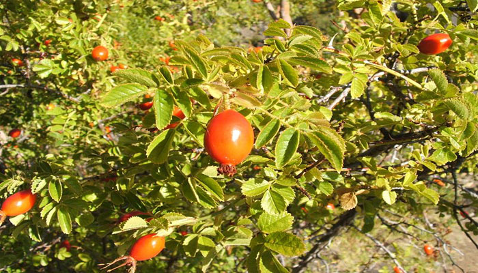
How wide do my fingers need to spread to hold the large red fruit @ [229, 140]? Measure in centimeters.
1.8 cm

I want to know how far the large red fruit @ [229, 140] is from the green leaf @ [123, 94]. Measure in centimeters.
4.2 cm

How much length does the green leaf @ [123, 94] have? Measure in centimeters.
1.7 cm

